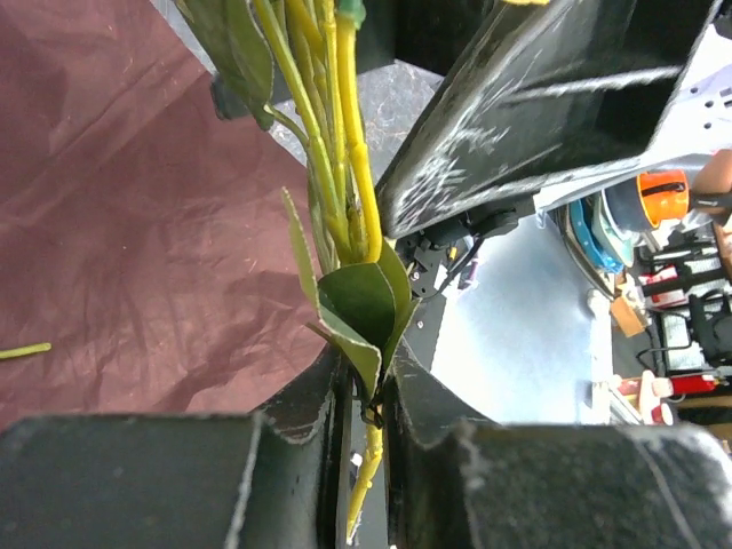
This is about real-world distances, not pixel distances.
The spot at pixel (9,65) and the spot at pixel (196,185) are 129mm apart.
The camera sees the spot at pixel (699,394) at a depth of 3113mm.
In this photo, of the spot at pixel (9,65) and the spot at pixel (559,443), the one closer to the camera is the spot at pixel (559,443).
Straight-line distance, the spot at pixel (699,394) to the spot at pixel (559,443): 3922mm.
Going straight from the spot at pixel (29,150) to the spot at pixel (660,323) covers 4009mm.
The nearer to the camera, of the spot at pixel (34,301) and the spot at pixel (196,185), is the spot at pixel (34,301).
